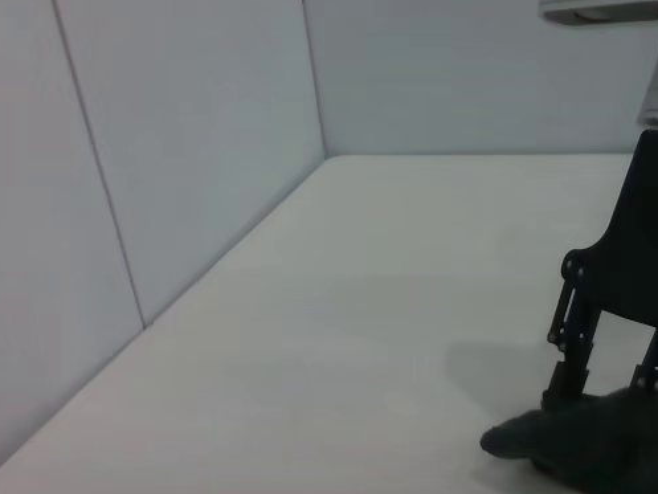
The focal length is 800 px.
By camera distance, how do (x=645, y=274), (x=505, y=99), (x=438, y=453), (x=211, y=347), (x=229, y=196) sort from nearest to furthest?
(x=645, y=274) < (x=438, y=453) < (x=211, y=347) < (x=229, y=196) < (x=505, y=99)

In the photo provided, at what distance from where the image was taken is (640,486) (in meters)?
0.399

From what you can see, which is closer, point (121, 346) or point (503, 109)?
point (121, 346)

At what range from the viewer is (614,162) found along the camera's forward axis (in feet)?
2.702

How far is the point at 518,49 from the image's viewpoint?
809mm

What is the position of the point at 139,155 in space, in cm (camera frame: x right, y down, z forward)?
(-14.1, -6.8, 61.0)

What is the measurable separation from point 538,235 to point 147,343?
1.113 ft

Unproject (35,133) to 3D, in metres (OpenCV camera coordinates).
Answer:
(-0.183, -0.071, 0.514)

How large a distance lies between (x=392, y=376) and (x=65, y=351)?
22.1 centimetres

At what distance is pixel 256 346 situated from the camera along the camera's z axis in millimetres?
590

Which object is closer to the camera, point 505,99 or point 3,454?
point 3,454

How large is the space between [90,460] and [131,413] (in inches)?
1.78

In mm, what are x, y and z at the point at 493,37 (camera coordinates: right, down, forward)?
(165, -210, 810)

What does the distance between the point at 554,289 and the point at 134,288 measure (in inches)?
12.54

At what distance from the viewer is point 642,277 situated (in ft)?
1.250

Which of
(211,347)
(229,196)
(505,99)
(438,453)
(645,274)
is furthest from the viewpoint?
(505,99)

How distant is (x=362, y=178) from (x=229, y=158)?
187mm

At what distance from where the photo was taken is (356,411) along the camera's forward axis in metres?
0.507

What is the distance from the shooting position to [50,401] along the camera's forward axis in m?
0.546

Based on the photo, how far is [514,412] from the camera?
1.593ft

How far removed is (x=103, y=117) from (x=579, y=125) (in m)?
0.490

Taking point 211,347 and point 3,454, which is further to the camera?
point 211,347

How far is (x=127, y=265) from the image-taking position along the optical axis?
60.6cm
